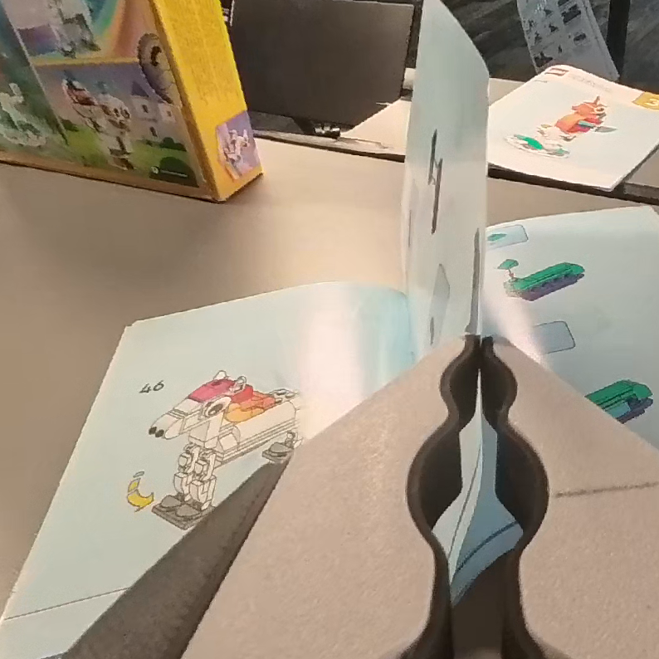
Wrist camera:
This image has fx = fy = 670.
Determine whether the raised booklet page at (444, 172) is positioned farther from the camera than the point at (275, 418). Return a boolean.

false

Which of the point at (474, 344) and the point at (171, 649) is the camera farther from?

the point at (474, 344)

In the actual world, the raised booklet page at (444, 172) is how far from the point at (275, 418)?

approximately 12.0 cm

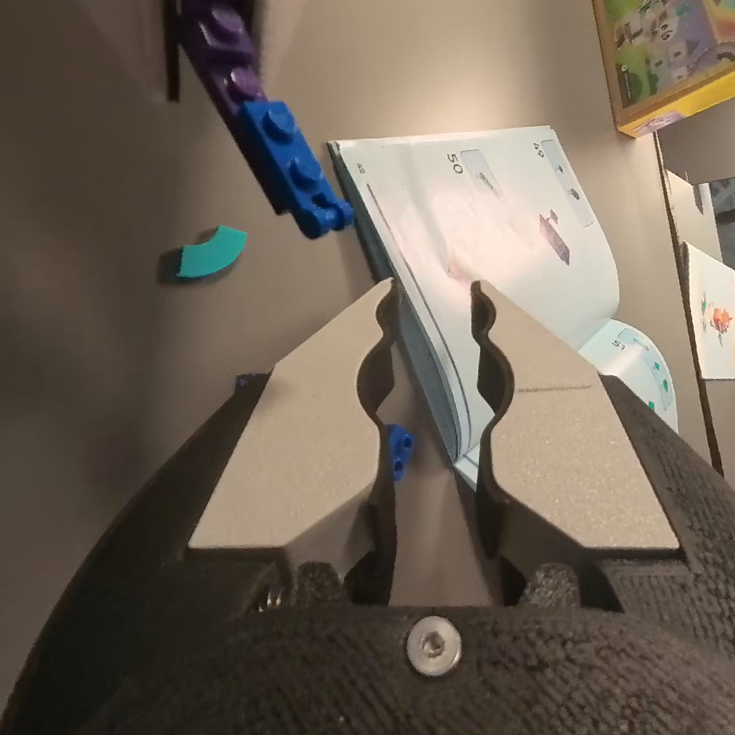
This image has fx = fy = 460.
Determine whether the open instruction booklet at (483, 251) is positioned farther from the camera than the point at (509, 513). Return a boolean.

true

Which of the point at (472, 577) and the point at (229, 110) is the camera farther from?

the point at (472, 577)

In the actual world, the strip at (244, 84) is how far from the open instruction booklet at (483, 251)?

approximately 14.0 cm

